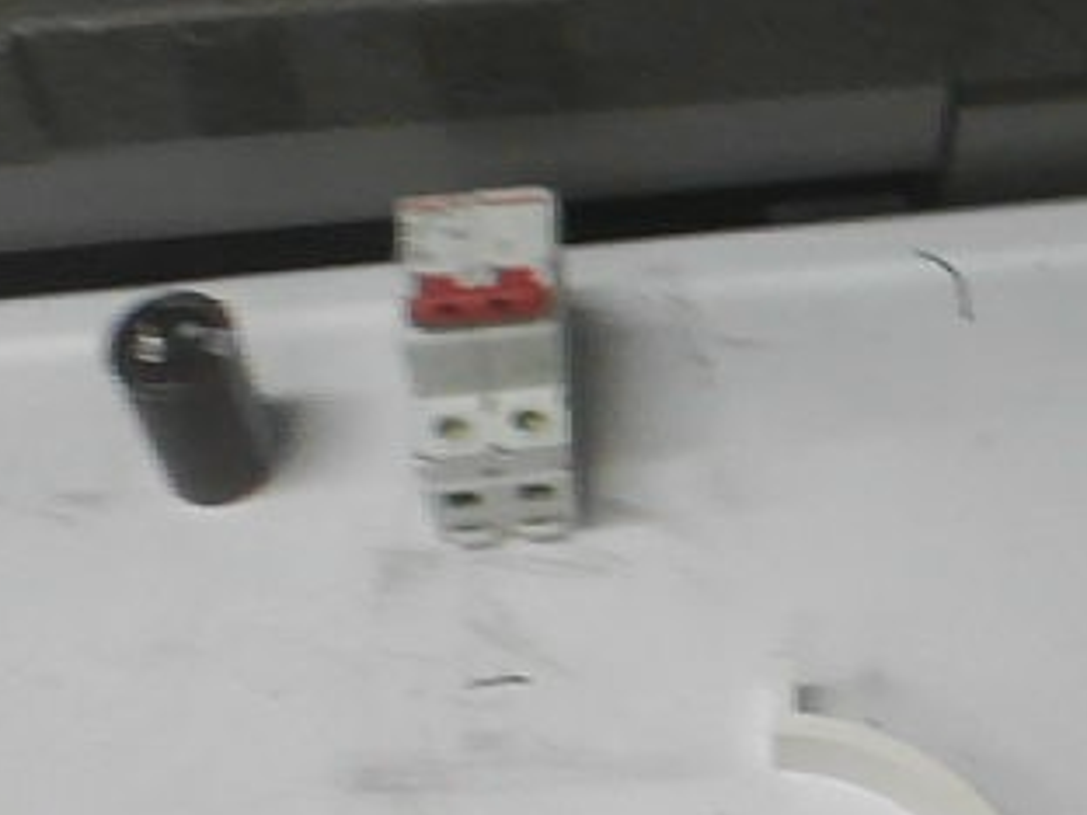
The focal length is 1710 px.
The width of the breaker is 1.4 inches.
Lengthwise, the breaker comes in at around 3.3 inches.
